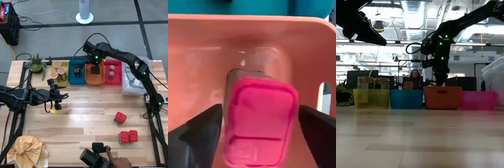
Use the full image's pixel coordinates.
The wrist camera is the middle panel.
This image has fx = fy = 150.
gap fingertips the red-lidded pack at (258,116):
0.3 inches
